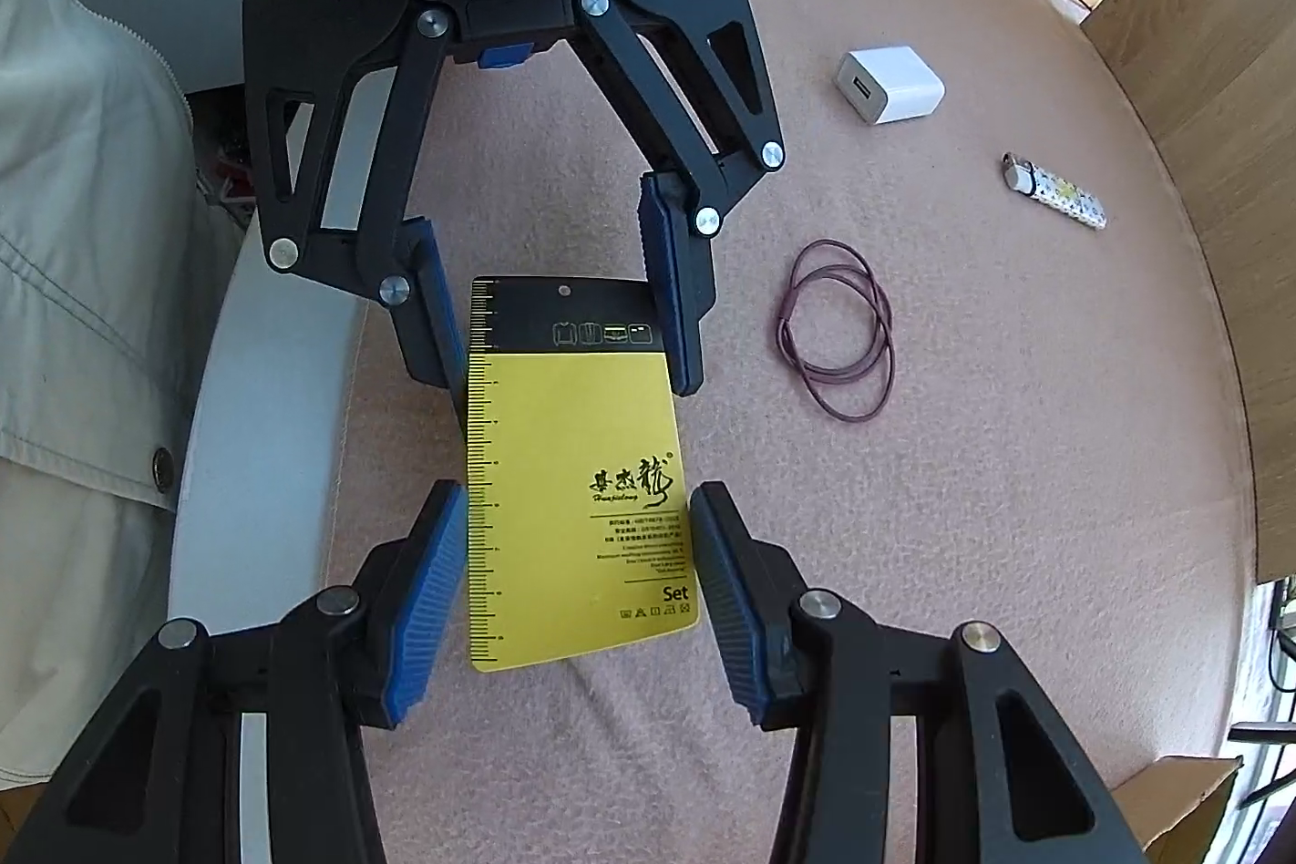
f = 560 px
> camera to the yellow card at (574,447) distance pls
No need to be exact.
approx. 5 in
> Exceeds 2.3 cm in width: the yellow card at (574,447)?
yes
